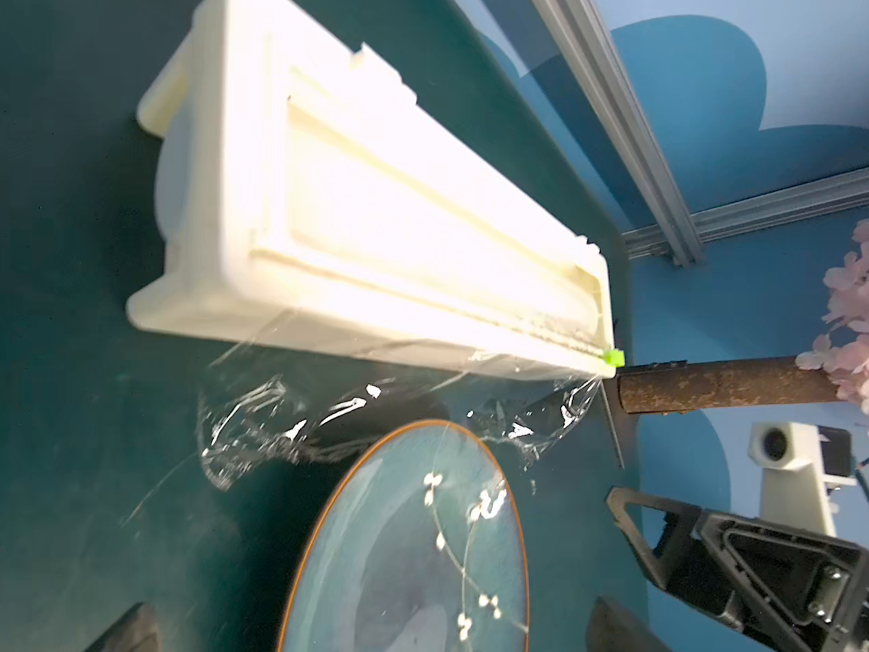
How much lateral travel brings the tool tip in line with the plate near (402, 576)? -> 0.5 inches to the right.
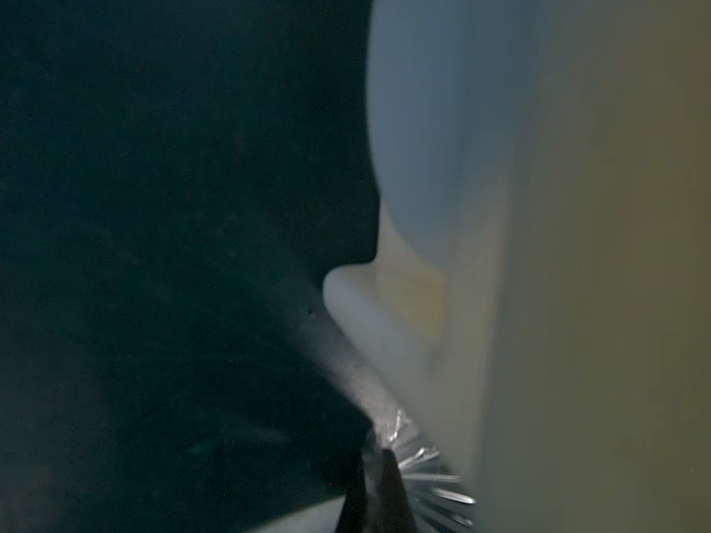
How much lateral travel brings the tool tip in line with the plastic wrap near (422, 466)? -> 0.5 inches to the right.
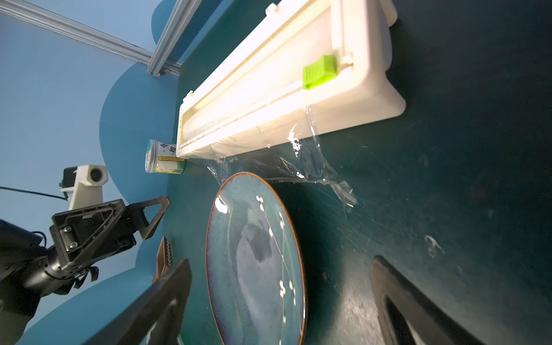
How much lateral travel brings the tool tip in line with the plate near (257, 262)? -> 1.0 inches to the left.
